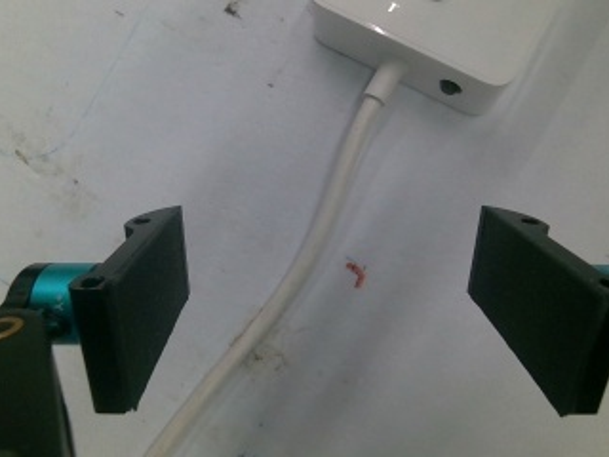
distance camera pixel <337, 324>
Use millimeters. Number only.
176
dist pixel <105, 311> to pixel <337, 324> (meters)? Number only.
0.118
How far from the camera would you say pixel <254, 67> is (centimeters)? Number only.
19.1
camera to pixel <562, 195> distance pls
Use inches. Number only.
6.7
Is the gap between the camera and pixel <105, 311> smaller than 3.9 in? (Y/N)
Y.
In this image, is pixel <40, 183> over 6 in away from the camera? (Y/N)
Y.
